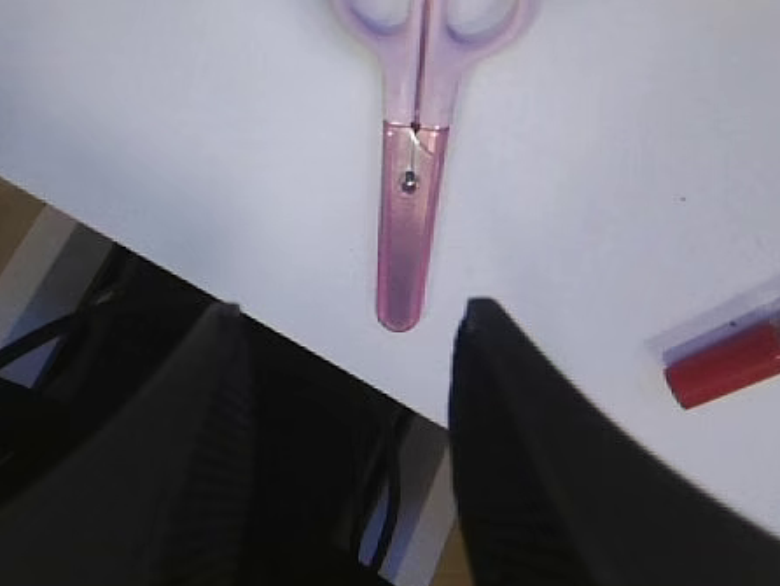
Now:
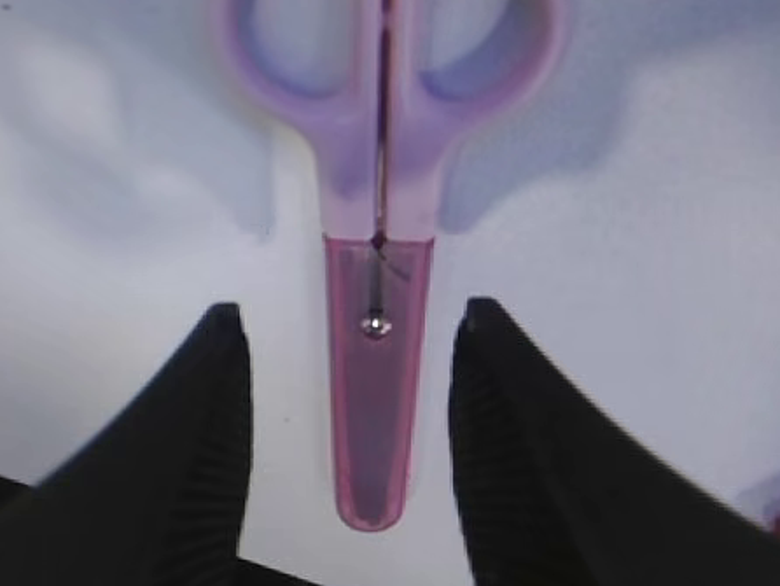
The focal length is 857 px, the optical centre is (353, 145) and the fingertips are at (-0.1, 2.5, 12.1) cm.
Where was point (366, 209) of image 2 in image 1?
[409, 105]
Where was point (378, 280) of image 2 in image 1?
[413, 153]
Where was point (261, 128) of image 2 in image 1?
[349, 50]
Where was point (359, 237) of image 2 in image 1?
[403, 122]
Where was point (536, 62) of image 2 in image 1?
[512, 24]
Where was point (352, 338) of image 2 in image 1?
[395, 191]
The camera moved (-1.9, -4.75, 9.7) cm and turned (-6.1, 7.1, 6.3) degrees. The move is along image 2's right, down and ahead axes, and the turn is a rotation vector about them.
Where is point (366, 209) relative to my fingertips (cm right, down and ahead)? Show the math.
Match in image 1: (409, 105)
Lens distortion: small
Without the rotation = (409, 105) rotated by (6.1, -7.1, -6.3) degrees = (293, 13)
Disparity in y = 13 - 209 = -196 px
Pixels from centre = 13 - 145 = -132 px
Depth = (focal length × move down - pixels from centre × move ahead) / disparity = (857 × (-4.75) - (-132) × 9.7) / (-196) = (-4070.75 - (-1280.4)) / (-196) = -2790.35 / (-196) = 14.2 cm
Right of the camera = (x - centre x) × depth / focal length = (366 - 353) × 14.2 / 857 = 0.2 cm
Down from the camera = (y - centre y) × depth / focal length = (209 - 145) × 14.2 / 857 = 1.1 cm
Offset = (right, down, depth) - fingertips = (0.2, 1.1, 14.2) - (-0.1, 2.5, 12.1) = (0.3, -1.4, 2.1) cm
Between the fingers? no
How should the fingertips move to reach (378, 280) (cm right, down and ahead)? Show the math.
Match in image 1: (413, 153)
Lens distortion: small
Without the rotation = (413, 153) rotated by (6.1, -7.1, -6.3) degrees = (302, 61)
Disparity in y = 61 - 280 = -219 px
Pixels from centre = 61 - 145 = -84 px
Depth = (focal length × move down - pixels from centre × move ahead) / disparity = (857 × (-4.75) - (-84) × 9.7) / (-219) = (-4070.75 - (-814.8)) / (-219) = -3255.95 / (-219) = 14.9 cm
Right of the camera = (x - centre x) × depth / focal length = (378 - 353) × 14.9 / 857 = 0.4 cm
Down from the camera = (y - centre y) × depth / focal length = (280 - 145) × 14.9 / 857 = 2.3 cm
Offset = (right, down, depth) - fingertips = (0.4, 2.3, 14.9) - (-0.1, 2.5, 12.1) = (0.5, -0.2, 2.8) cm
Between the fingers? no
